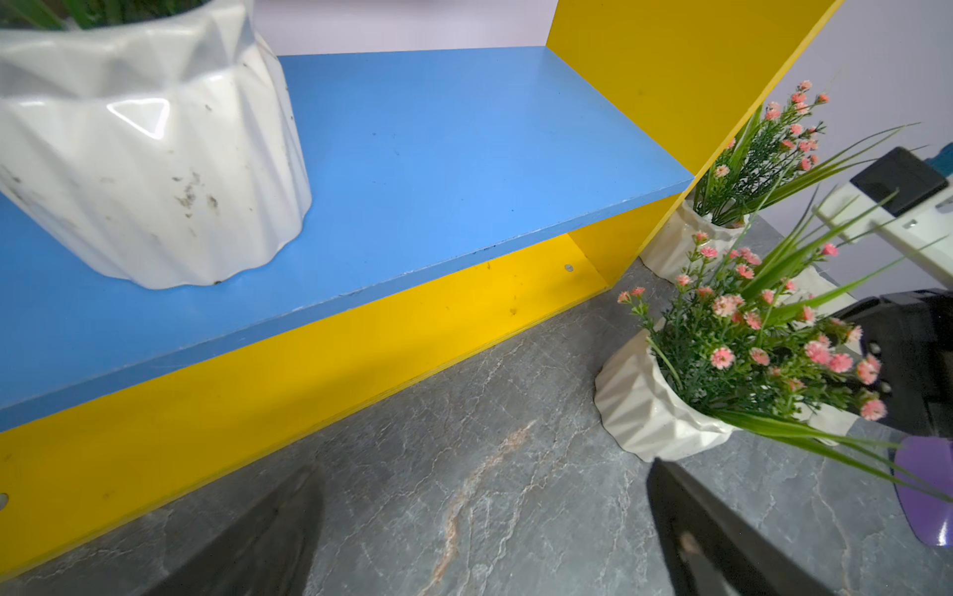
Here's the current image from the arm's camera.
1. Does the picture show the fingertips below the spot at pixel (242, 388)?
Yes
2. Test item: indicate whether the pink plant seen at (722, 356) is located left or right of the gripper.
Right
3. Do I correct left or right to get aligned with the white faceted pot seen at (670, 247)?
Right
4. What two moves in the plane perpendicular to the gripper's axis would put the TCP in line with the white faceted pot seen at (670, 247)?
Right by 8.1 in and down by 1.3 in
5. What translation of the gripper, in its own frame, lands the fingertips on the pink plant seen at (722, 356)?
Right by 5.3 in, down by 1.0 in and forward by 3.5 in
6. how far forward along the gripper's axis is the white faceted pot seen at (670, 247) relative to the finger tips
11.1 in
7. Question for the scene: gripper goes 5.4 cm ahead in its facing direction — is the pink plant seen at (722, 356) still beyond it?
Yes
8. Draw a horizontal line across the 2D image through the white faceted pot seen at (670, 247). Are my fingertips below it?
Yes
